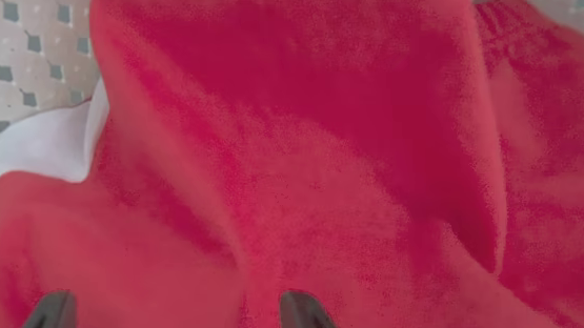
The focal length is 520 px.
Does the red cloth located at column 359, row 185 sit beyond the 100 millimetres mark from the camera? yes
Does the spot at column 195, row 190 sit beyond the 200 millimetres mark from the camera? no
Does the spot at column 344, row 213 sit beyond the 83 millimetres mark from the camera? yes
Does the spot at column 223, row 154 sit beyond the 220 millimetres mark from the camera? no
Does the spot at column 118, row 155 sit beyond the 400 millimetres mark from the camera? no
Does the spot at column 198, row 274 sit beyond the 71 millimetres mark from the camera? yes
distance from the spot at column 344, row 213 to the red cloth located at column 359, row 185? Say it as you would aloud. nine millimetres
